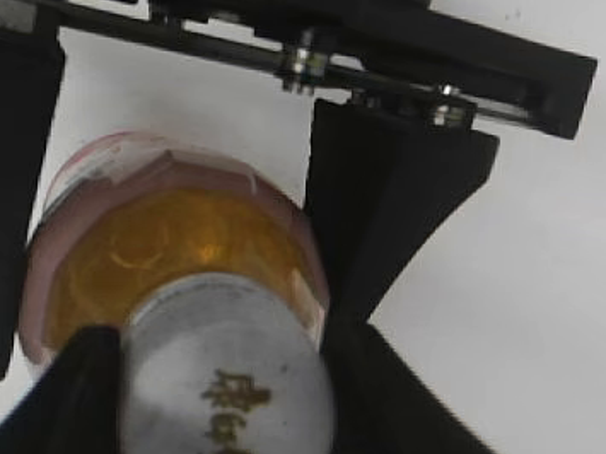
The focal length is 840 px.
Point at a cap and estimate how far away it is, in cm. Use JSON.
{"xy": [226, 419], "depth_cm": 10.7}
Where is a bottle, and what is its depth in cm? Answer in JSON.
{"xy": [166, 243], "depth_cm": 14.9}
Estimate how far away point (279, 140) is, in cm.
33.4
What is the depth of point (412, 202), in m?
0.17
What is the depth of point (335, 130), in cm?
19.7
